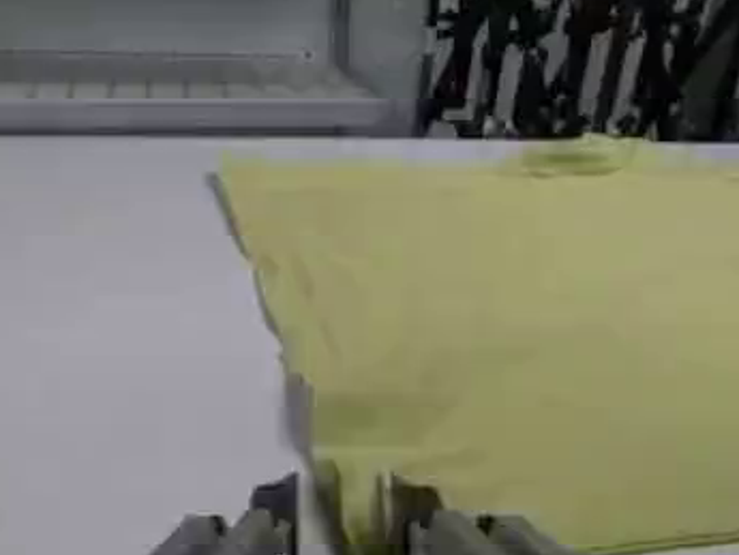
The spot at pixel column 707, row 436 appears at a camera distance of 10.9 inches.
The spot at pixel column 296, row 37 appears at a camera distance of 55.5 inches.
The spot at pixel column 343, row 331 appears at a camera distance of 12.8 inches.
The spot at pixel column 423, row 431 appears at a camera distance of 10.3 inches.
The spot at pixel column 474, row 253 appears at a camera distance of 16.9 inches.
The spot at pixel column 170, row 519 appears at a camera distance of 8.2 inches.
